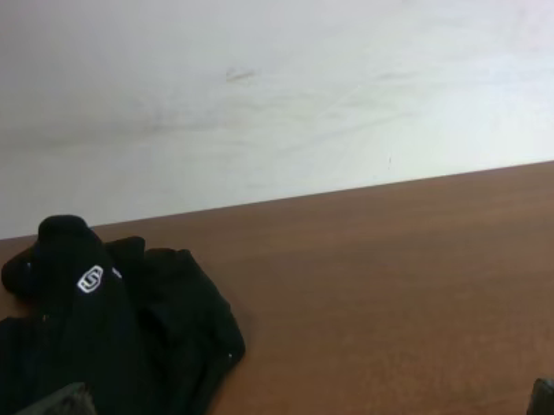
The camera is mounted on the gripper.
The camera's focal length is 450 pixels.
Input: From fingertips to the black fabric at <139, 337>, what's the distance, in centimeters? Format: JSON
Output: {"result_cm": 26.8}
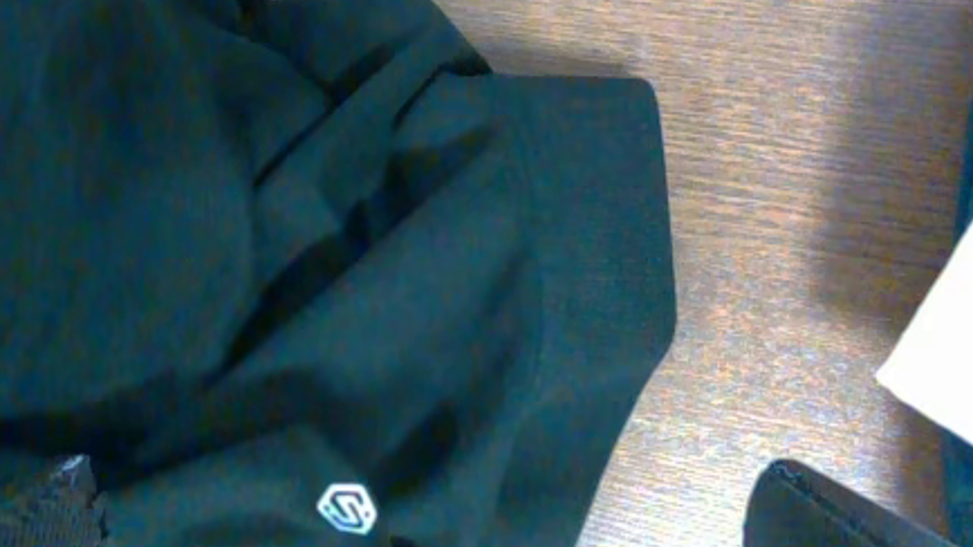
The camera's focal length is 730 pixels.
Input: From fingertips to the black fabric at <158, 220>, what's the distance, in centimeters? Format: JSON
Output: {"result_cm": 22.4}
